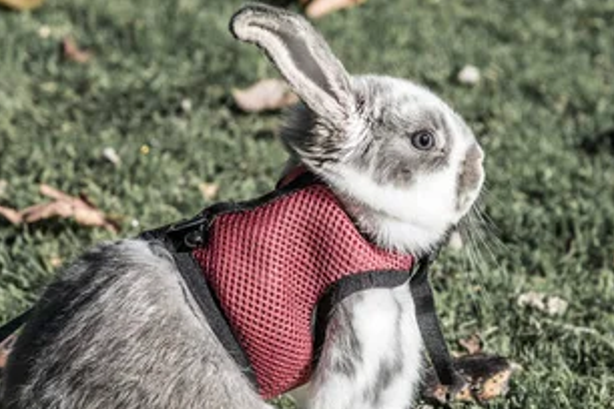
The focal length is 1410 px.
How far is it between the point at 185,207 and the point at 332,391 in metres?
1.79

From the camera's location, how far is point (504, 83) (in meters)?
5.80

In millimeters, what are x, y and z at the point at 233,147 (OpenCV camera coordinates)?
(-271, -212, 5261)

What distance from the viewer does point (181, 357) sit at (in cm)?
314

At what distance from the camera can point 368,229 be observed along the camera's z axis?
128 inches

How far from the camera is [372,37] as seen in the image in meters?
6.09

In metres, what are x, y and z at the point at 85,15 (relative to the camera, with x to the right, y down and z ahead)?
(-0.97, -0.83, 6.23)

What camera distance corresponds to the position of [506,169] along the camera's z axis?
5.17 meters

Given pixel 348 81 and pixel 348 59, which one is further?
pixel 348 59

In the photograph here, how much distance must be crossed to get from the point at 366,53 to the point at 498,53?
0.58m

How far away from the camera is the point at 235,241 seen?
3206 millimetres

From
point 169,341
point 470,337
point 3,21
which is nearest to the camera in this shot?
point 169,341

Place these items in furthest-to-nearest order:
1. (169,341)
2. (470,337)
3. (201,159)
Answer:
1. (201,159)
2. (470,337)
3. (169,341)

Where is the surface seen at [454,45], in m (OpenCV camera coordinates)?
(0.64, -0.69, 6.06)

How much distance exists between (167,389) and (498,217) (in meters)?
2.03

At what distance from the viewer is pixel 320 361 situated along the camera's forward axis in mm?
3245

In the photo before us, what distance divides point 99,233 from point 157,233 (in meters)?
1.38

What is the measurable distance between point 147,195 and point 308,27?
1.99 meters

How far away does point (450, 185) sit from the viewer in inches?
130

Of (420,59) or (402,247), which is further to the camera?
(420,59)

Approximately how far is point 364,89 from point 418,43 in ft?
9.24

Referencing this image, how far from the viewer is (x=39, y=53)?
19.4 ft

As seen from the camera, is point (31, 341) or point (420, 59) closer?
point (31, 341)
